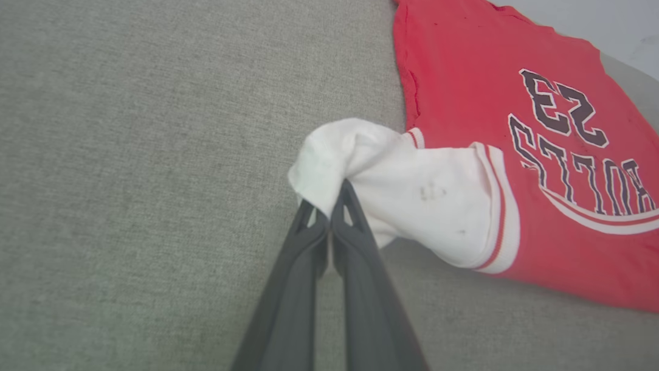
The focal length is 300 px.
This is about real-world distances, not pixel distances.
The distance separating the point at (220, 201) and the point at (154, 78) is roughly 3.4in.
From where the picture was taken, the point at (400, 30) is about 10.0in away.
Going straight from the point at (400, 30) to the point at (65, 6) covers 9.7in.
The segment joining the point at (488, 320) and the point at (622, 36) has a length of 33.3in.
